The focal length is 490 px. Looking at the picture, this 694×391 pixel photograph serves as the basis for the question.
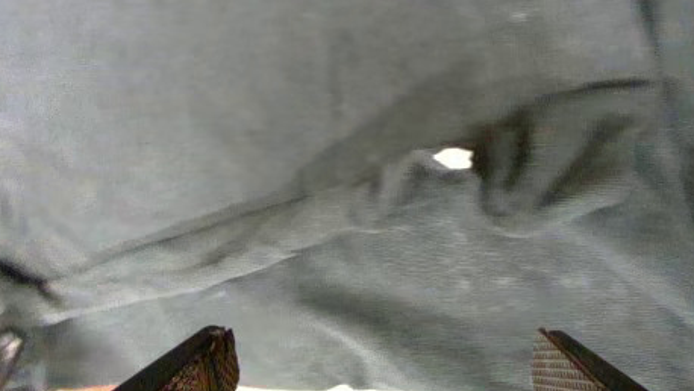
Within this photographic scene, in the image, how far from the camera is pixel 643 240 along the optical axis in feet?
0.409

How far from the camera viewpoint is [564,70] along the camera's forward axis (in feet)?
0.399

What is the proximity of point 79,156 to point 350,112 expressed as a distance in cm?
17.8

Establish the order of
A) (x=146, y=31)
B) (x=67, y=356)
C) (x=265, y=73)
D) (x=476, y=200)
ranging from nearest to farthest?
(x=476, y=200) → (x=265, y=73) → (x=146, y=31) → (x=67, y=356)

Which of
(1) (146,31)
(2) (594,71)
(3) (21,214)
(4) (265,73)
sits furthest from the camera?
(3) (21,214)

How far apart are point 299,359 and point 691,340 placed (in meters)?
0.154

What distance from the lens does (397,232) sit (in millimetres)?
171

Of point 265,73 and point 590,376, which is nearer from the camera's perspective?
point 590,376

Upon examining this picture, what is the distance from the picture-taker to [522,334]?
0.157m

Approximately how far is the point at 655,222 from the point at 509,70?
0.180ft

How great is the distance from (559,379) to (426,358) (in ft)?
0.347

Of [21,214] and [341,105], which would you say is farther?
[21,214]

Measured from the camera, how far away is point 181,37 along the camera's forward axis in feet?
0.640

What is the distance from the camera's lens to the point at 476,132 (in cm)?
14.2

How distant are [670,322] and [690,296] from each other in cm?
1.1

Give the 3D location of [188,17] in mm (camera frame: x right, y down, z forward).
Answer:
(-60, -68, 189)

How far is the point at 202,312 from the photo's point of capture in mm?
258

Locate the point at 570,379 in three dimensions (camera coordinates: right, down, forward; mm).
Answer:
(36, 30, 78)

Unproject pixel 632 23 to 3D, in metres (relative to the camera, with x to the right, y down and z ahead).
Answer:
(0.068, -0.041, 0.109)

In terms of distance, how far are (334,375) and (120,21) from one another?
17.6 cm

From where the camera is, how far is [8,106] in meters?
0.294

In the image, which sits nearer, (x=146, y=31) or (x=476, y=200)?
(x=476, y=200)

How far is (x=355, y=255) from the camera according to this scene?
0.186 meters
